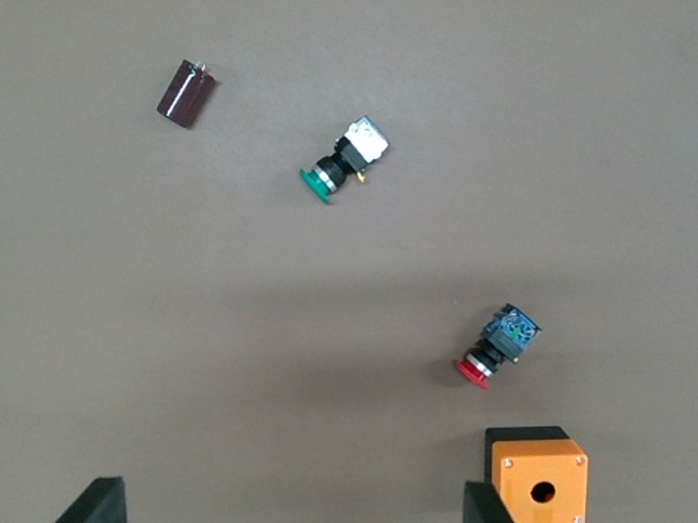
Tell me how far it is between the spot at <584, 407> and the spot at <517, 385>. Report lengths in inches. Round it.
About 3 inches.
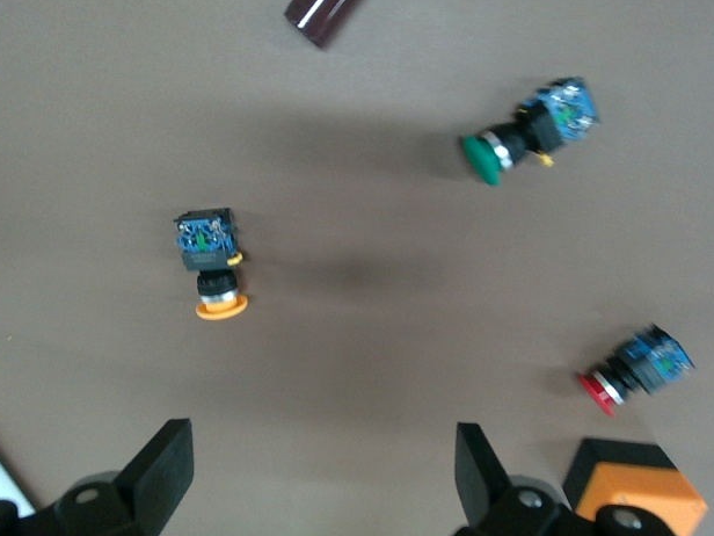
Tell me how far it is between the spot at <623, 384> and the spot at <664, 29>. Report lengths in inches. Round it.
About 10 inches.
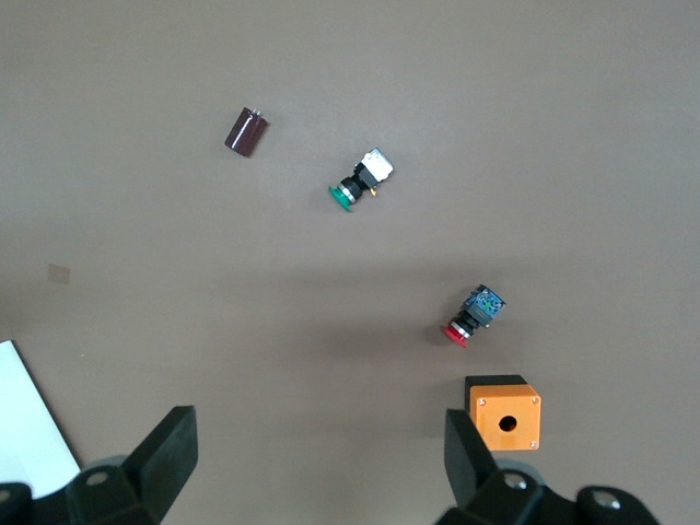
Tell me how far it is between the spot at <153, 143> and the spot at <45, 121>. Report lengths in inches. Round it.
About 6 inches.
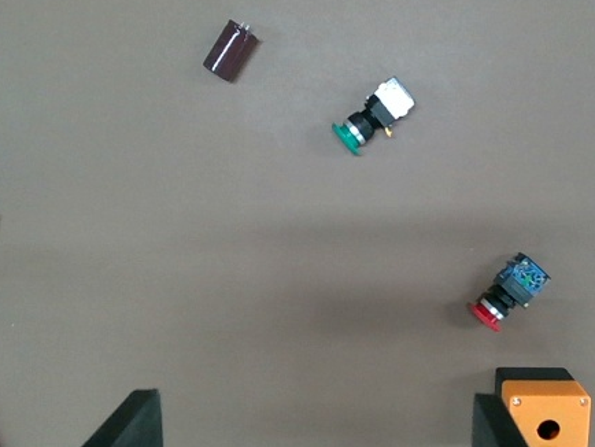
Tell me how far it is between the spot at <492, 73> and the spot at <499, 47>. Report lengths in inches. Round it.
About 1 inch.
